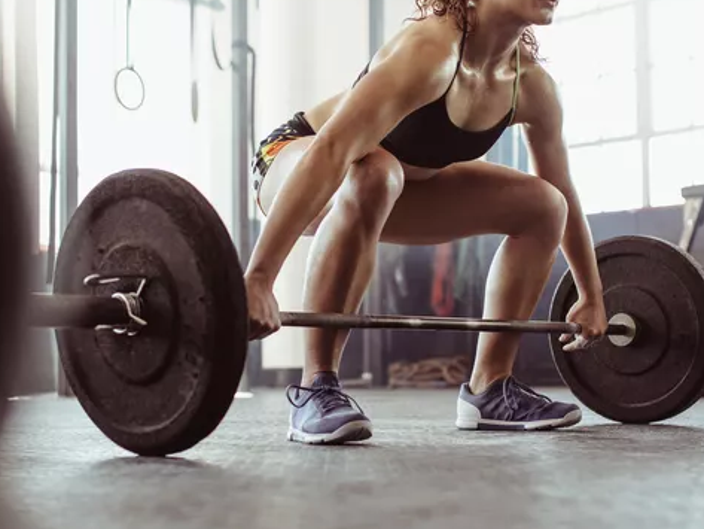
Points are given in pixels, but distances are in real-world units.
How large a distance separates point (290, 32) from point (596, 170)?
7.27ft

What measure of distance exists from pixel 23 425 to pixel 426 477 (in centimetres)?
124

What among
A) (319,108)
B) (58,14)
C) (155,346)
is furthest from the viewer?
(58,14)

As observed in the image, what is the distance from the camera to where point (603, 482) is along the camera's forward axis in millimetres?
1035

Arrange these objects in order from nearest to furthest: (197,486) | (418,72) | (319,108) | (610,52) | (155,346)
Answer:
(197,486) → (155,346) → (418,72) → (319,108) → (610,52)

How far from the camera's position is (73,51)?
12.9 feet

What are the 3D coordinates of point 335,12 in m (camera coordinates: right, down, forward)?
(-0.09, -1.44, 6.15)

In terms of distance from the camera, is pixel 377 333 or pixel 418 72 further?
pixel 377 333

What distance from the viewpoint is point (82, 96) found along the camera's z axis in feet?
16.0

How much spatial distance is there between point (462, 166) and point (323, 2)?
14.4 ft

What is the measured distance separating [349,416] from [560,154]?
2.30 feet

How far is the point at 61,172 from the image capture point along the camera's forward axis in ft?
13.2

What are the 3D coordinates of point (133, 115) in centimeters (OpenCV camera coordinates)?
(-110, -75, 537)

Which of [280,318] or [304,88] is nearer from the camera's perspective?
[280,318]

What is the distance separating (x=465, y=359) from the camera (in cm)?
557

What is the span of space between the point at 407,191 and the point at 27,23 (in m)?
3.38

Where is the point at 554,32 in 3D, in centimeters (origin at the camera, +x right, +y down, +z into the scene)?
(135, -155, 721)

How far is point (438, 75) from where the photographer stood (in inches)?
63.4

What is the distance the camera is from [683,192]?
4.40 m

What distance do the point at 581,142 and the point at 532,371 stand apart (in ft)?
6.40

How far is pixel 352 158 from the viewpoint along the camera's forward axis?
57.1 inches

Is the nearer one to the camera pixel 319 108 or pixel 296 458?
pixel 296 458

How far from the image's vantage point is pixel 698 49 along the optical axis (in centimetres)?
639
